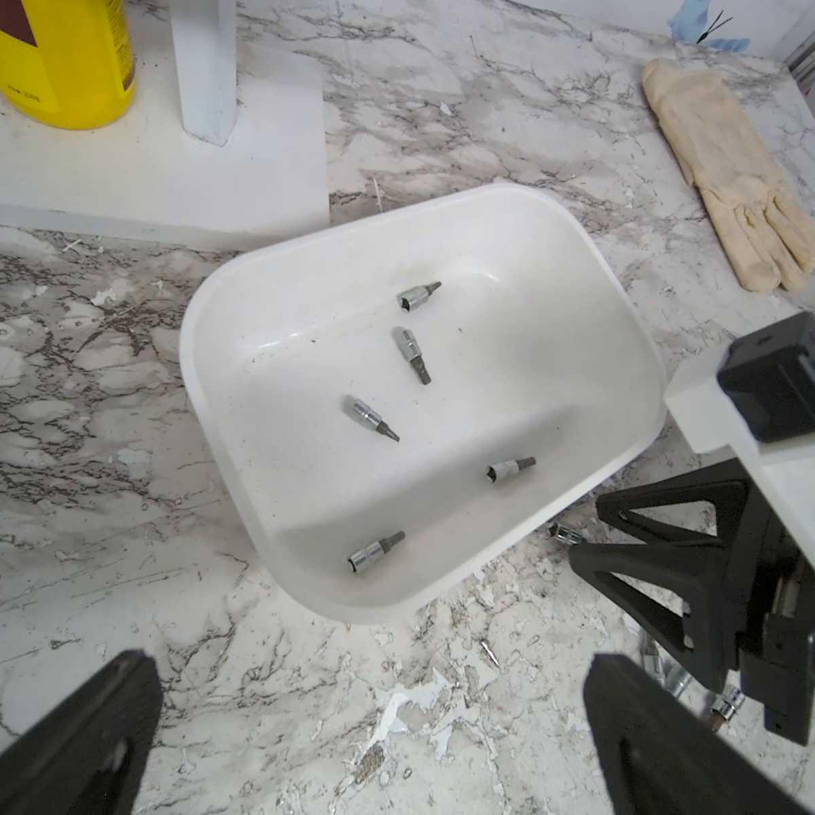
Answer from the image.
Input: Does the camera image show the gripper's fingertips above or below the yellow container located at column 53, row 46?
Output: below
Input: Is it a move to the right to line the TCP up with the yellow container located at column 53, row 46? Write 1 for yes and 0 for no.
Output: 0
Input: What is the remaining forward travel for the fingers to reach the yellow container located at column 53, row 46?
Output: 7.9 inches
